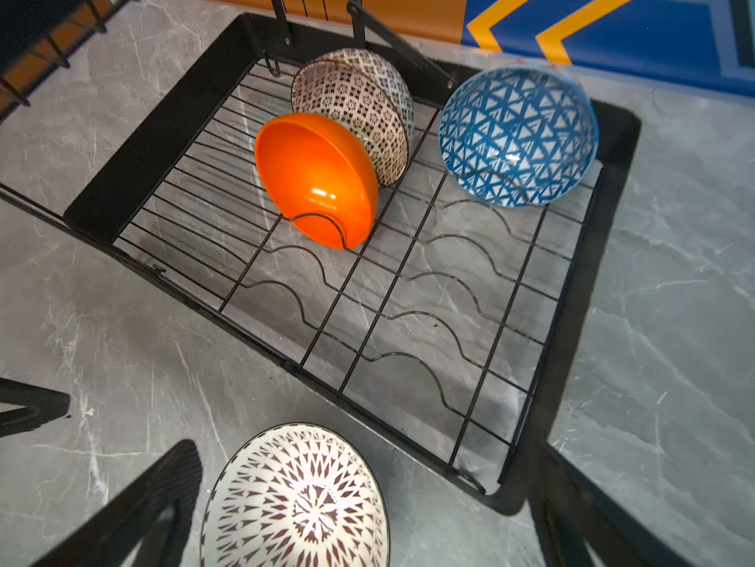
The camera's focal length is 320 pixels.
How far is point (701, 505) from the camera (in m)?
0.212
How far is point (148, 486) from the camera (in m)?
0.072
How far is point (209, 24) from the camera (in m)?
0.475
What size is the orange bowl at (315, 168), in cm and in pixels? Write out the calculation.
Physical size ≈ 11.1 cm
Opposite edges: (291, 114), (350, 248)
Size in the image = √((350 - 291)² + (248 - 114)²) = 146 px
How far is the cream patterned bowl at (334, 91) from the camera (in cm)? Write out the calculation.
Physical size ≈ 10.5 cm
Opposite edges: (302, 69), (407, 158)
Size in the image = √((407 - 302)² + (158 - 69)²) = 138 px
Distance from the camera = focal length × physical size / size in the image = 320 × 10.5 / 138 = 24.3 cm
